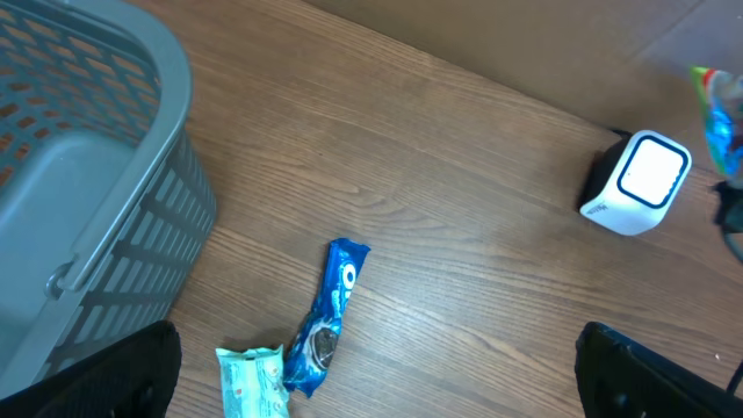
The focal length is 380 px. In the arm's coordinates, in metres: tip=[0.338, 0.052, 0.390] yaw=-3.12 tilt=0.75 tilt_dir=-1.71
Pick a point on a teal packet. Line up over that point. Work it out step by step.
Teal packet: pixel (251, 369)
Where the gripper would land: (327, 324)
Gap right in the picture ≈ -0.081 m
Gap up in the picture ≈ -0.048 m
Picture right, in the arm's axes = (cos(yaw), sin(yaw)) = (cos(-3.12), sin(-3.12)) = (-1.000, -0.022)
Picture up, in the arm's axes = (-sin(yaw), cos(yaw)) = (0.022, -1.000)
Move = gap right * picture right + gap up * picture up = -0.081 * (-1.000, -0.022) + (-0.048) * (0.022, -1.000) = (0.080, 0.050) m
New position = tip + move = (0.338, 0.052) + (0.080, 0.050) = (0.418, 0.102) m
Length of the move = sqrt(0.080^2 + 0.050^2) = 0.094 m
Lined up already (within 0.02 m)? 0.094 >= 0.02, so no
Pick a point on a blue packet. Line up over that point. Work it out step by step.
Blue packet: pixel (310, 354)
Where the gripper would land: (327, 324)
Gap right in the picture ≈ -0.018 m
Gap up in the picture ≈ -0.033 m
Picture right, in the arm's axes = (cos(yaw), sin(yaw)) = (cos(-3.12), sin(-3.12)) = (-1.000, -0.022)
Picture up, in the arm's axes = (-sin(yaw), cos(yaw)) = (0.022, -1.000)
Move = gap right * picture right + gap up * picture up = -0.018 * (-1.000, -0.022) + (-0.033) * (0.022, -1.000) = (0.017, 0.033) m
New position = tip + move = (0.338, 0.052) + (0.017, 0.033) = (0.355, 0.085) m
Length of the move = sqrt(0.017^2 + 0.033^2) = 0.037 m
Lined up already (within 0.02 m)? 0.037 >= 0.02, so no
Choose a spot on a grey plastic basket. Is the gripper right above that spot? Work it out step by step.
Grey plastic basket: pixel (109, 207)
Where the gripper would land: (327, 324)
Gap right in the picture ≈ -0.135 m
Gap up in the picture ≈ 0.066 m
Picture right, in the arm's axes = (cos(yaw), sin(yaw)) = (cos(-3.12), sin(-3.12)) = (-1.000, -0.022)
Picture up, in the arm's axes = (-sin(yaw), cos(yaw)) = (0.022, -1.000)
Move = gap right * picture right + gap up * picture up = -0.135 * (-1.000, -0.022) + 0.066 * (0.022, -1.000) = (0.136, -0.063) m
New position = tip + move = (0.338, 0.052) + (0.136, -0.063) = (0.474, -0.011) m
Length of the move = sqrt(0.136^2 + (-0.063)^2) = 0.150 m
Lined up (within 0.02 m)? 0.150 >= 0.02, so no
